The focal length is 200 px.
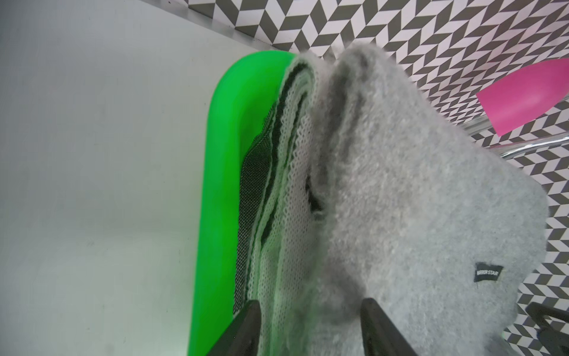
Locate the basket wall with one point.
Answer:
(221, 184)

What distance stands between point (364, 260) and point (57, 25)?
0.279 metres

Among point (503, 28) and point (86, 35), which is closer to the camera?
point (86, 35)

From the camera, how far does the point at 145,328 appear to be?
0.478 ft

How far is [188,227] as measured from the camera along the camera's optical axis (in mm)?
175

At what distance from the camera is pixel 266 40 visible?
26.6cm

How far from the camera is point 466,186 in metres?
0.142

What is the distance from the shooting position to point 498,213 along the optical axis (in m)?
0.182

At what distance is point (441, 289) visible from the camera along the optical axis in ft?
0.543

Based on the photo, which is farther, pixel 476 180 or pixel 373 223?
pixel 476 180

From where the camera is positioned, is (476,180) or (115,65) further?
(115,65)

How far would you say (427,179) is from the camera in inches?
4.40

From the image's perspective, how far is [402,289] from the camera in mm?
125

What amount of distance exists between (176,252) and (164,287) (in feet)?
0.081

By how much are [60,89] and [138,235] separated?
12.0 centimetres

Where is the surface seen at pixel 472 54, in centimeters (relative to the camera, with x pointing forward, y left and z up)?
(34.3, -31.5, 20.6)

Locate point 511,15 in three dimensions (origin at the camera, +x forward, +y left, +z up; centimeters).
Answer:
(27.7, -30.8, 21.7)

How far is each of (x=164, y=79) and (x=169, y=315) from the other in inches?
7.83
